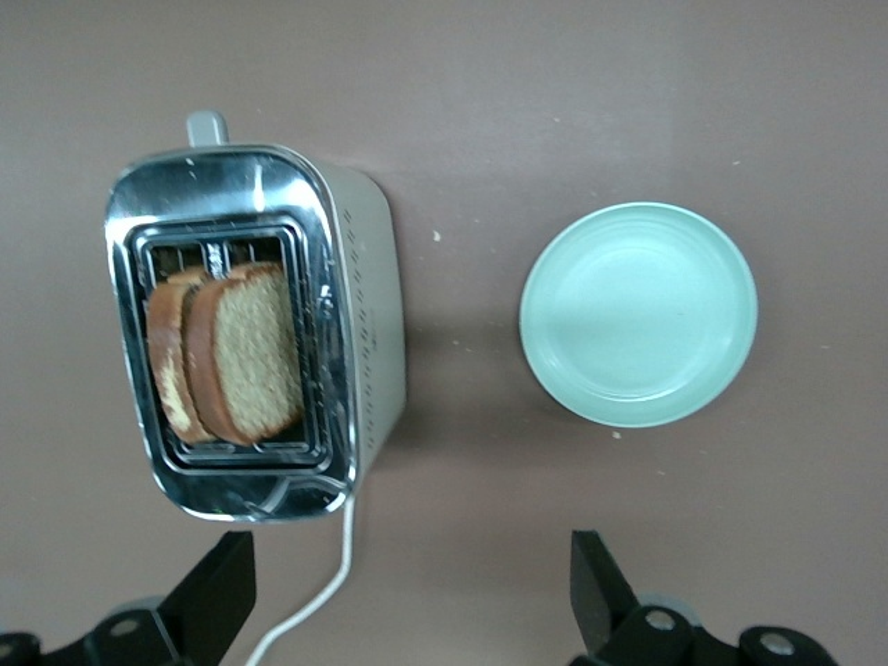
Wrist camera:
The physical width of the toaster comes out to 20.9 centimeters.
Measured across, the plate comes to 20.0 centimeters.
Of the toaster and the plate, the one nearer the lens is the toaster.
